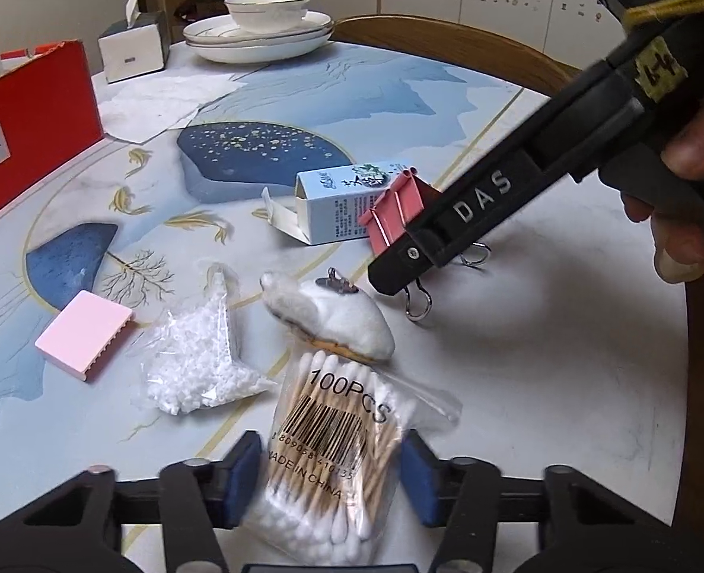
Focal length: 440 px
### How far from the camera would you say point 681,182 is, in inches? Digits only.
4.8

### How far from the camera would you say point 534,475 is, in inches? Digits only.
6.2

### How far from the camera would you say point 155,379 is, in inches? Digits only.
6.5

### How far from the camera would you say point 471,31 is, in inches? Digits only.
24.7

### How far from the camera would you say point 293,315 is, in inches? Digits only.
6.6

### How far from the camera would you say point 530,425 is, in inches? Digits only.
6.9

